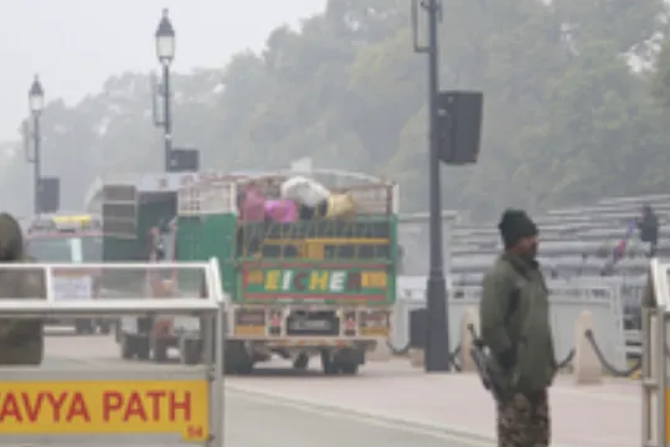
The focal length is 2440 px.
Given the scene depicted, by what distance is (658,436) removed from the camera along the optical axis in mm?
13439

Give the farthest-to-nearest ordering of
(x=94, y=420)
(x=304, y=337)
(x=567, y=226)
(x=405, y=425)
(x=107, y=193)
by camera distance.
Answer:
1. (x=567, y=226)
2. (x=107, y=193)
3. (x=304, y=337)
4. (x=405, y=425)
5. (x=94, y=420)

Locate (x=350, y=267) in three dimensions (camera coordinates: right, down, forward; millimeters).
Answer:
(218, 619, 34256)

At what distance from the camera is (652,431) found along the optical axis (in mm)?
14072

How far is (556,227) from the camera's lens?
72.2m

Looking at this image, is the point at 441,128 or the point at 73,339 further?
the point at 441,128

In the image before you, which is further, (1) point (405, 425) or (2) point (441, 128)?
(2) point (441, 128)

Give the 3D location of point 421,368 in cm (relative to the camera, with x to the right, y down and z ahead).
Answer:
(132, 222, 3736)

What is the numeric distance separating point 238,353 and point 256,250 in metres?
1.50

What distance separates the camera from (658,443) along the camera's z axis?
13447 mm

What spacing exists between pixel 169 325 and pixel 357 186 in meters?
21.9

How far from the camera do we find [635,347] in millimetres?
34245

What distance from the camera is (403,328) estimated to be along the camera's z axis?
42262 millimetres

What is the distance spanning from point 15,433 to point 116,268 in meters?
1.17

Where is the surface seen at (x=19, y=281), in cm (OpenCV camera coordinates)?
(-177, 32, 1368)

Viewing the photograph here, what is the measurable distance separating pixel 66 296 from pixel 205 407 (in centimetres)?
101

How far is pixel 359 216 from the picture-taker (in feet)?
115

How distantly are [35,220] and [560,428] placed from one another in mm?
40477

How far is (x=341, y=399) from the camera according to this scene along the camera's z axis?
28941mm

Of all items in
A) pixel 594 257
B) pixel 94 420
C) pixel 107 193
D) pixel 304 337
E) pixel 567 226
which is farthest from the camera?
pixel 567 226

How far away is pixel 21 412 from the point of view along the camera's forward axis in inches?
529

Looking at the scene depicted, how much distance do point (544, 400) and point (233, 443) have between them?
8571 mm

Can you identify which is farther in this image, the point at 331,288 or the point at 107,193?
the point at 107,193
